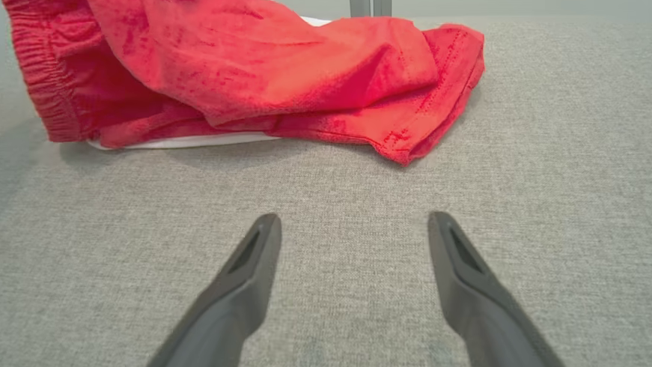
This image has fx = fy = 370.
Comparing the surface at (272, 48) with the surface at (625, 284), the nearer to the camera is the surface at (625, 284).
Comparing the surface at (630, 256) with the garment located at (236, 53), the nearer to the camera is the surface at (630, 256).
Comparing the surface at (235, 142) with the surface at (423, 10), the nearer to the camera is the surface at (235, 142).
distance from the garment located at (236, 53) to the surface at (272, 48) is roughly 2.4 centimetres
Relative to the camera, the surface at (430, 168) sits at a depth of 20.0 centimetres.
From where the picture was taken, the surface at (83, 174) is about 22.8 centimetres away.
